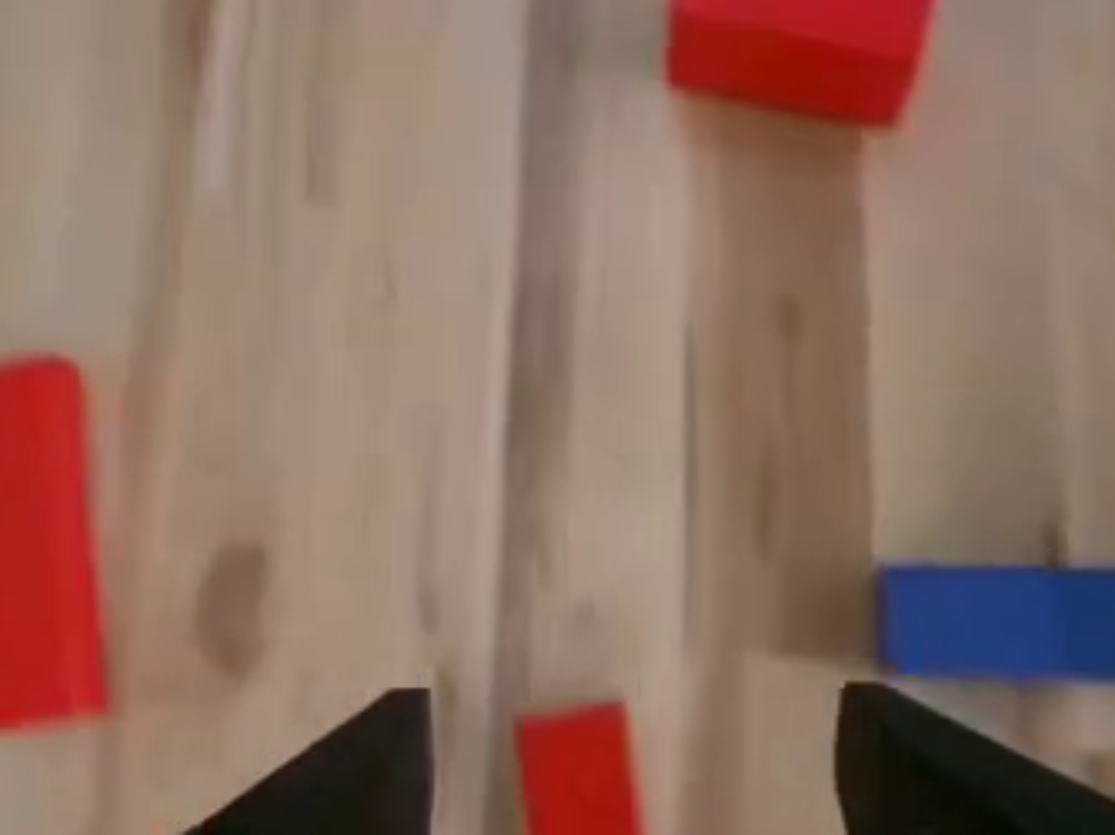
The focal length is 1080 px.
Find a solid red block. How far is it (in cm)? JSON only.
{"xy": [802, 11], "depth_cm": 24.9}
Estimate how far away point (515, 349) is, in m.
0.268
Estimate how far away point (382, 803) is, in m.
0.083
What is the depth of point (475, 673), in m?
0.252
